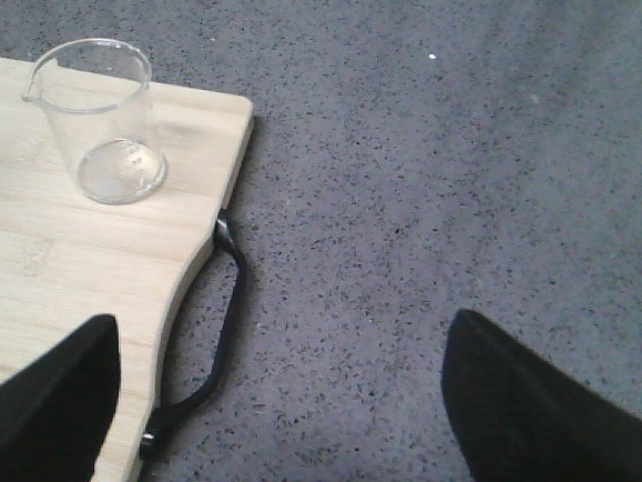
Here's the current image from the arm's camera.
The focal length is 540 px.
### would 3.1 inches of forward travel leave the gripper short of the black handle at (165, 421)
nope

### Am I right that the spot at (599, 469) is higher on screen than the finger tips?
Nope.

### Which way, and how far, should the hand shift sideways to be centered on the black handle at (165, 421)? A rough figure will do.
The side-to-side move that centers the gripper on the black handle at (165, 421) is 2 inches left.

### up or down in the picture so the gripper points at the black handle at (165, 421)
Per the wrist feed, pointing the jaws at the black handle at (165, 421) needs a move down.

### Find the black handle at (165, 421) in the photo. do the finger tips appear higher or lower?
The finger tips are higher in the photo.

